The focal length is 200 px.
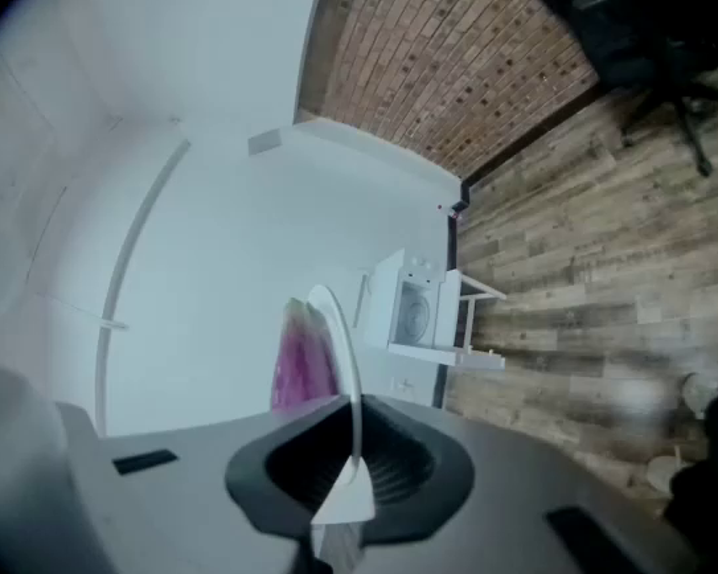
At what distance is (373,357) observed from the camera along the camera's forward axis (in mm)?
1063

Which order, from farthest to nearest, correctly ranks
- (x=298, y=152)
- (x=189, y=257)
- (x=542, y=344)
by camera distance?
(x=298, y=152), (x=189, y=257), (x=542, y=344)

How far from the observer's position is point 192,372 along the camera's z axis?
0.765 m

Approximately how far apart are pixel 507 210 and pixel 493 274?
0.423 m

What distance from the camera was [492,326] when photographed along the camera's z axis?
99.9 cm

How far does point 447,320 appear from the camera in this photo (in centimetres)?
82.1

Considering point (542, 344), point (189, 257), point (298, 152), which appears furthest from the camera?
point (298, 152)

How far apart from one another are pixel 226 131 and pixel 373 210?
115.8 cm

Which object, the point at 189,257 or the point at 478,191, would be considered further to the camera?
the point at 478,191

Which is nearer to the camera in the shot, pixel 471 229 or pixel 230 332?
pixel 230 332

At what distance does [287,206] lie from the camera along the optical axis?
1.078 metres

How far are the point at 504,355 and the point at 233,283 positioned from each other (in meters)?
1.447

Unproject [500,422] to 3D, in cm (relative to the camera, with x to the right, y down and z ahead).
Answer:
(71.3, 67.8, 75.9)

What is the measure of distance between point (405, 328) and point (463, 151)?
4.158 ft

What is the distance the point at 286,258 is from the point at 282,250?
50 mm

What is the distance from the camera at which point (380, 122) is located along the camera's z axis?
1.089 m

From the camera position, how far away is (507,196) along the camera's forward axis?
3.480 ft

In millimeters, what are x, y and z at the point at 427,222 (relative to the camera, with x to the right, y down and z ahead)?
(499, -469, 1380)

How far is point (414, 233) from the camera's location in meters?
1.323

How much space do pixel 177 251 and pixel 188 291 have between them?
232 millimetres

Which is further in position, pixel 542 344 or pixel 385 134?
pixel 385 134

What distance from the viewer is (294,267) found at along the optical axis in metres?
1.030

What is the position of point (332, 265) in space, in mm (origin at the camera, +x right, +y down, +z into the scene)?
(-147, -121, 1098)
